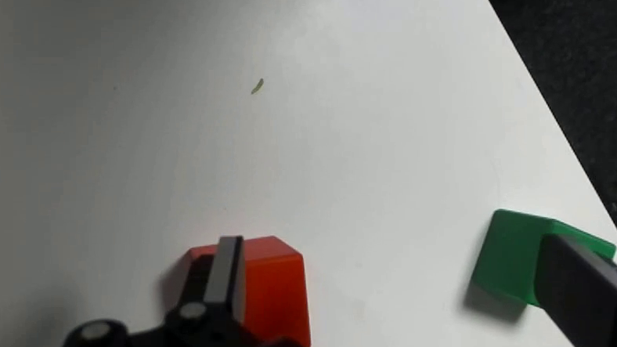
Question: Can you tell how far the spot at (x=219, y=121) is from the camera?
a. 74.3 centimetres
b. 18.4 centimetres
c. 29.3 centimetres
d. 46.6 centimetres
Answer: c

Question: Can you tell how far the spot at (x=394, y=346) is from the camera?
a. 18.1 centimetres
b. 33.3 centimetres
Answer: b

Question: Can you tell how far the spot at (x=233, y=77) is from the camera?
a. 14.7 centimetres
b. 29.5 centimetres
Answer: b

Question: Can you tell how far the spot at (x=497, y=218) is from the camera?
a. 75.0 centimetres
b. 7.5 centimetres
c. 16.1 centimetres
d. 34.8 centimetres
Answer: d

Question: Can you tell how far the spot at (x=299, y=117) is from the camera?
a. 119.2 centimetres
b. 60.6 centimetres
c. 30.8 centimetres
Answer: c

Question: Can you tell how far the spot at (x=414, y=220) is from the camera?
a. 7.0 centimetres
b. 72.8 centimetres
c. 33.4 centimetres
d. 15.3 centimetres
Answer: c

